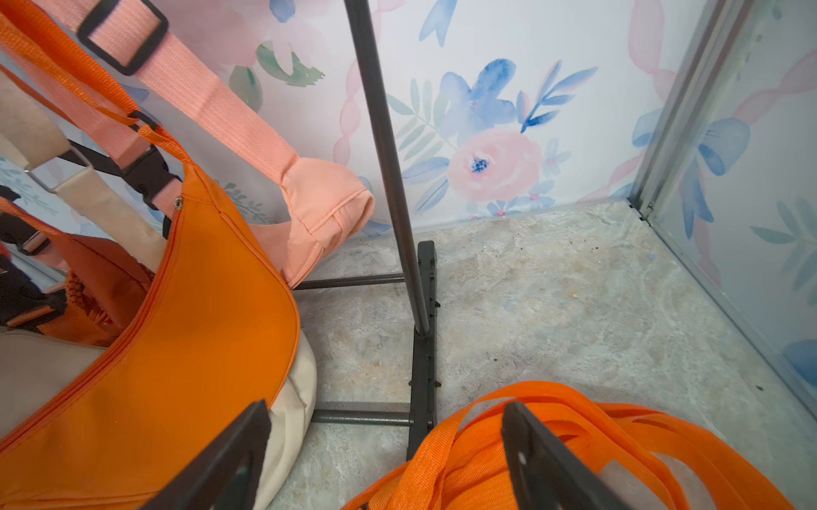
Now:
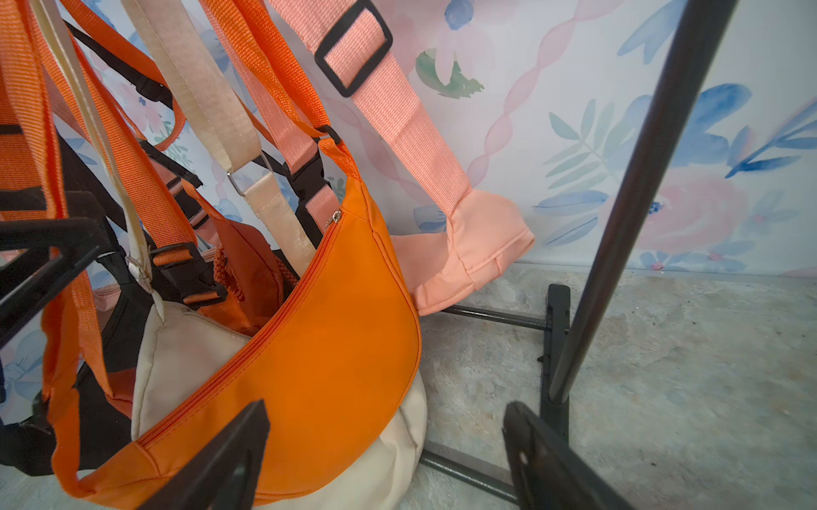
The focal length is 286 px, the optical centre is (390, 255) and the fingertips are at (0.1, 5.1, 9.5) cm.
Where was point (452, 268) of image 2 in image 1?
[296, 231]
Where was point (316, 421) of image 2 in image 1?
[193, 410]
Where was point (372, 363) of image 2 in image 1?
[247, 340]
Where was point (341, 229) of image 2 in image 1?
[185, 215]
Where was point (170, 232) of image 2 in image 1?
out of view
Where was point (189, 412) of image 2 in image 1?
[25, 435]
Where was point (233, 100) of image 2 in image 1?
[14, 91]
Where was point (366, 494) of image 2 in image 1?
[268, 466]
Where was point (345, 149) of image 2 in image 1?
[167, 134]
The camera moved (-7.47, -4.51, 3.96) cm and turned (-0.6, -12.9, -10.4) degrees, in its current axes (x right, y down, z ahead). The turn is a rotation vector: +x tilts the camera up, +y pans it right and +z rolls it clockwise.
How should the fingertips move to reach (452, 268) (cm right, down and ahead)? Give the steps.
In image 1: (296, 231)
Lens distortion: small
With the camera's turn undone = (296, 231) rotated by (0.6, 12.9, 10.4) degrees = (369, 219)
Shift in x = 369 - 452 = -83 px
Pixels from centre = 369 - 390 = -21 px
Depth = (focal length * move right - pixels from centre * move ahead) / shift = (286 * (-7.47) - (-21) * 3.96) / (-83) = (-2136.42 - (-83.16)) / (-83) = -2053.26 / (-83) = 24.7 cm
Right of the camera = (x - centre x) * depth / focal length = (452 - 390) * 24.7 / 286 = 5.4 cm
Down from the camera = (y - centre y) * depth / focal length = (268 - 255) * 24.7 / 286 = 1.1 cm
From the fingertips = (right, down, depth) - fingertips = (5.4, 1.1, 24.7) - (0.1, 5.1, 9.5) = (5.3, -4.0, 15.2) cm
If I closed now, would that point be between the fingertips? no
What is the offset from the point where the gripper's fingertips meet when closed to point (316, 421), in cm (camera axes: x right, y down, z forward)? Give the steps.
In image 1: (193, 410)
Lens distortion: small
With the camera's turn undone = (193, 410) rotated by (0.6, 12.9, 10.4) degrees = (257, 360)
Shift in y = 360 - 421 = -61 px
Pixels from centre = 360 - 255 = 105 px
Depth = (focal length * move down - pixels from centre * move ahead) / shift = (286 * (-4.51) - 105 * 3.96) / (-61) = (-1289.86 - 415.8) / (-61) = -1705.66 / (-61) = 28.0 cm
Right of the camera: about -7.2 cm
Down from the camera: about 15.2 cm
From the fingertips = (right, down, depth) - fingertips = (-7.2, 15.2, 28.0) - (0.1, 5.1, 9.5) = (-7.3, 10.1, 18.5) cm
If I closed now, would that point be between the fingertips? no
